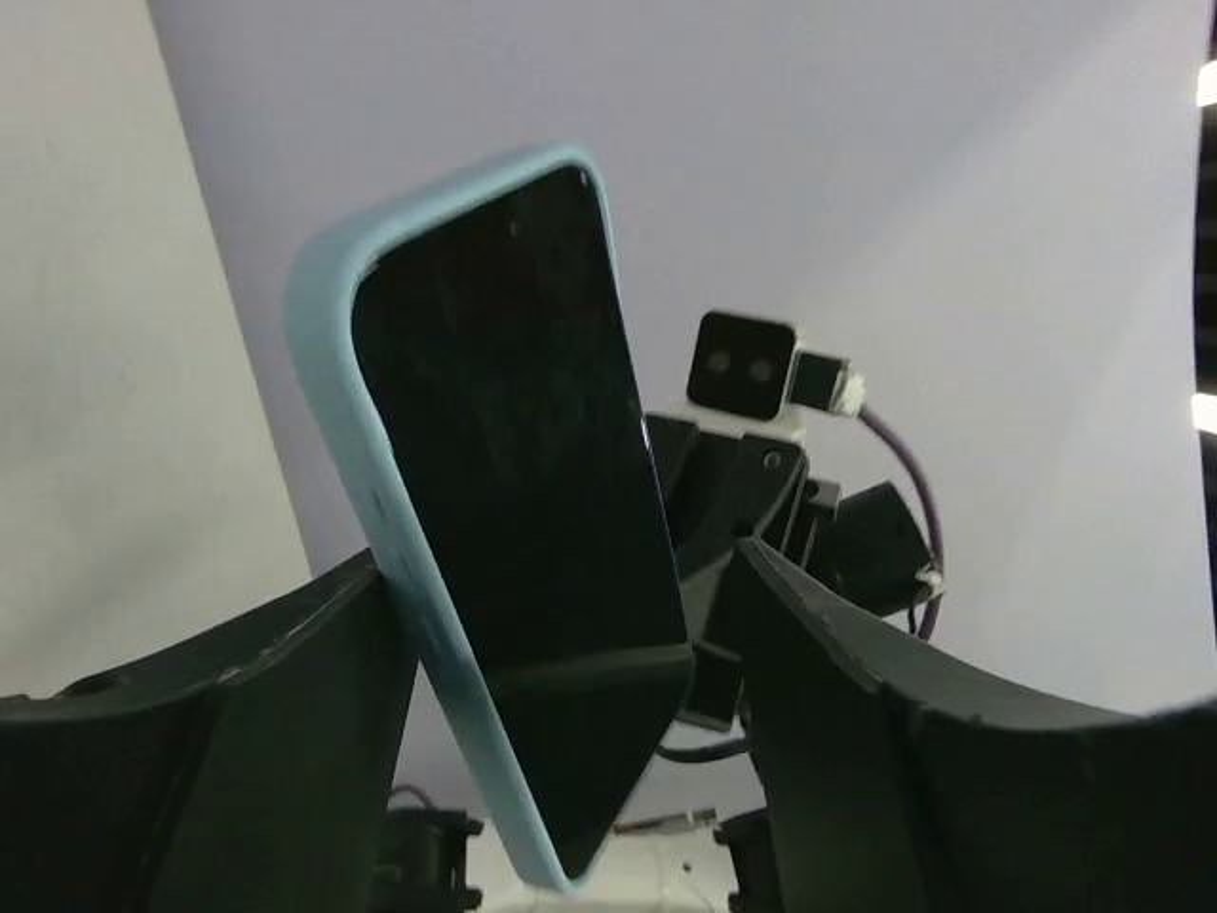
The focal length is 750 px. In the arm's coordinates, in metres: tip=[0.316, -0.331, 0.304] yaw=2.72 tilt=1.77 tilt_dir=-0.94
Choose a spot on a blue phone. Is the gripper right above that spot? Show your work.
Blue phone: pixel (459, 343)
Spot straight below the gripper: (579, 551)
Gap right in the image ≈ -0.030 m
Gap up in the image ≈ -0.046 m (measured in the arm's xy plane; from this camera angle, the point appears above the landing spot)
Image right, in the arm's axes = (cos(yaw), sin(yaw)) = (cos(2.72), sin(2.72)) = (-0.912, 0.409)
Image up, in the arm's axes = (-sin(yaw), cos(yaw)) = (-0.409, -0.912)
Move = gap right * image right + gap up * image up = -0.030 * (-0.912, 0.409) + (-0.046) * (-0.409, -0.912) = (0.046, 0.030) m
Target = tip + move = (0.316, -0.331) + (0.046, 0.030) = (0.362, -0.301) m
Length of the move = sqrt(0.046^2 + 0.030^2) = 0.055 m
Lined up (within 0.02 m)? 0.055 >= 0.02, so no
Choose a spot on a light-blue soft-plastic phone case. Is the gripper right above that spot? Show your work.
Light-blue soft-plastic phone case: pixel (331, 265)
Spot straight below the gripper: (579, 551)
Gap right in the image ≈ -0.038 m
Gap up in the image ≈ -0.062 m (measured in the arm's xy plane; from this camera angle, the point appears above the landing spot)
Image right, in the arm's axes = (cos(yaw), sin(yaw)) = (cos(2.72), sin(2.72)) = (-0.912, 0.409)
Image up, in the arm's axes = (-sin(yaw), cos(yaw)) = (-0.409, -0.912)
Move = gap right * image right + gap up * image up = -0.038 * (-0.912, 0.409) + (-0.062) * (-0.409, -0.912) = (0.060, 0.041) m
Target = tip + move = (0.316, -0.331) + (0.060, 0.041) = (0.376, -0.290) m
Length of the move = sqrt(0.060^2 + 0.041^2) = 0.073 m
Lined up (within 0.02 m)? 0.073 >= 0.02, so no
